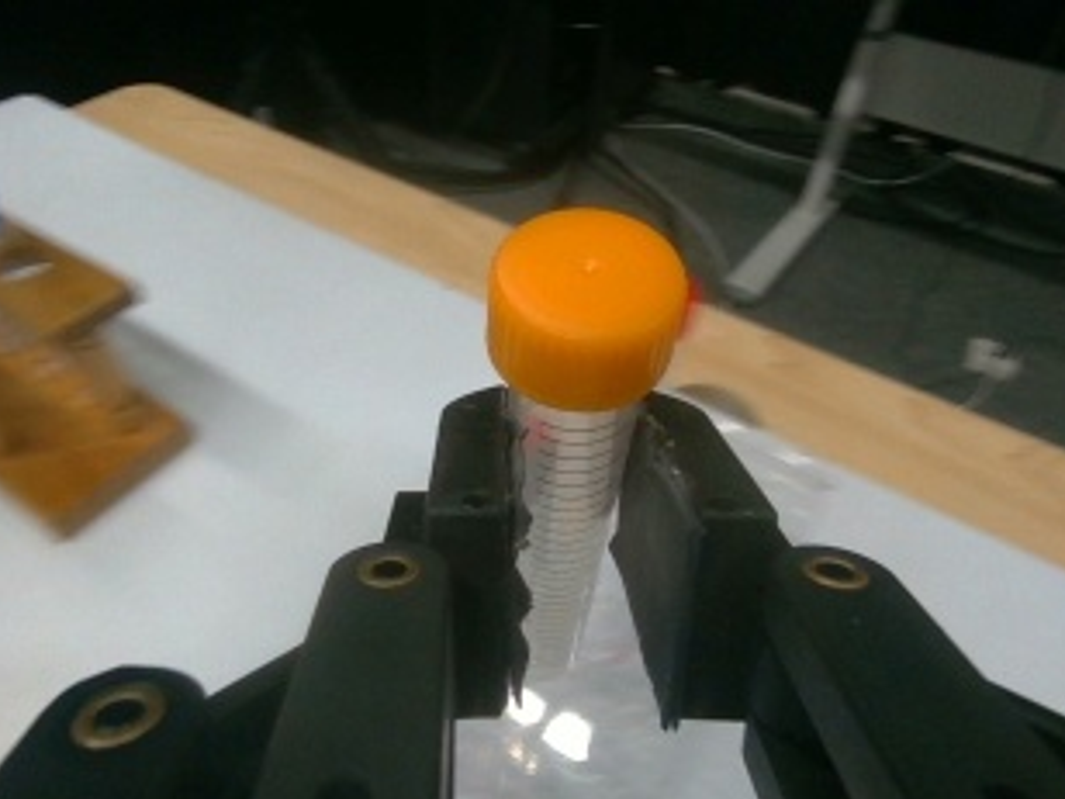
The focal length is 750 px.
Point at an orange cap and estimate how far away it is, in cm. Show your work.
Location: (589, 278)
Edge pixels: (587, 209), (587, 409)
Apparent size = 409 - 209 = 200 px
True size ~ 1.8 cm
Distance from the camera = focal length * true size / apparent size = 750 * 1.8 / 200 = 6.8 cm
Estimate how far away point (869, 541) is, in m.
0.307
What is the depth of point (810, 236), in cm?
156.6
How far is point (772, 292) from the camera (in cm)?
145.2
